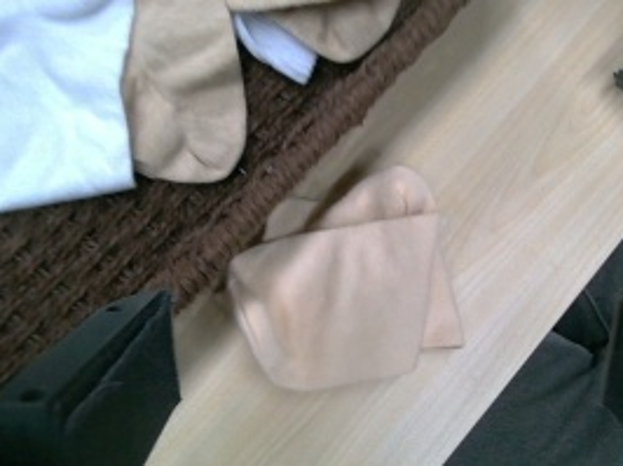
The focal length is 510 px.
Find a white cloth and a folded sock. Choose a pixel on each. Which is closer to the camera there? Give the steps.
White cloth: at (31, 106), depth ≈ 23.5 cm
Folded sock: at (347, 286), depth ≈ 25.9 cm
Compare the depths: 23.5 < 25.9
Closer: white cloth
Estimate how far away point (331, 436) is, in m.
0.28
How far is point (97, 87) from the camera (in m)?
0.24
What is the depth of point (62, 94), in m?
0.24
